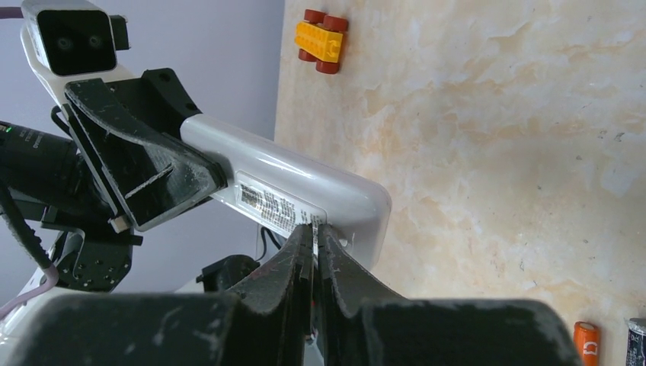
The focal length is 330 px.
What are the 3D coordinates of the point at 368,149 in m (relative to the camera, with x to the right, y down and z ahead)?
(0.048, -0.038, 0.351)

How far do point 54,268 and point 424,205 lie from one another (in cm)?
32.6

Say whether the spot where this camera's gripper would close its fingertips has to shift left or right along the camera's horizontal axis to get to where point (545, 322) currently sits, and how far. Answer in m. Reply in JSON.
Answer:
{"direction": "right", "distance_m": 0.027}

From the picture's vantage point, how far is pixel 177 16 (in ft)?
1.820

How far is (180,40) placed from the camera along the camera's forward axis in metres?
0.571

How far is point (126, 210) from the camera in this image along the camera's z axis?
204mm

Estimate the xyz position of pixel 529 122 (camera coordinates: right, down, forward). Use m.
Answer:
(0.121, -0.037, 0.193)

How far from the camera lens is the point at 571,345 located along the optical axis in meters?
0.032

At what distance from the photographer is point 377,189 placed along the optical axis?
0.142 meters

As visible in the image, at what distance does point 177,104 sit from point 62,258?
192 millimetres

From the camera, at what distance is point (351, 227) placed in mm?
144

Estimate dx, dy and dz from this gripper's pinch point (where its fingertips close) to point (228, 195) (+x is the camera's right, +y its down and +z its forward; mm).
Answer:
(-47, -15, 29)

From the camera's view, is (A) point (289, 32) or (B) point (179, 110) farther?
(A) point (289, 32)

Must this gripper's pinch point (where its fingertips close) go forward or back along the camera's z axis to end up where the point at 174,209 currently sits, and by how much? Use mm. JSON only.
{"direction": "forward", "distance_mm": 43}

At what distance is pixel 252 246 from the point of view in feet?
2.632

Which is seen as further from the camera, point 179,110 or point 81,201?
point 81,201

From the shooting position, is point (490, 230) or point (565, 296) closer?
point (565, 296)

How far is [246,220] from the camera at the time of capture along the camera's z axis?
0.769 m

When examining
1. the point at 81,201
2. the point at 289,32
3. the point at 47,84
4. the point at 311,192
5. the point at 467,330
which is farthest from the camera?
the point at 289,32

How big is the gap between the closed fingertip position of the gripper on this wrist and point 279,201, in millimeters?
25

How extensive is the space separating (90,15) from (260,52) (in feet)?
1.450

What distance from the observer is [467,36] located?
0.230m

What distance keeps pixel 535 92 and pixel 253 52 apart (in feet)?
1.783

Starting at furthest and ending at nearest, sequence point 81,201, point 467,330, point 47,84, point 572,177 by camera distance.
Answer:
point 81,201 → point 47,84 → point 572,177 → point 467,330

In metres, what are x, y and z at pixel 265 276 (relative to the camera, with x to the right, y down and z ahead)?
(-0.015, 0.024, 0.086)

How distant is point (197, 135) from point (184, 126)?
1.2 centimetres

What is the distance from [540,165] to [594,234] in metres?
0.045
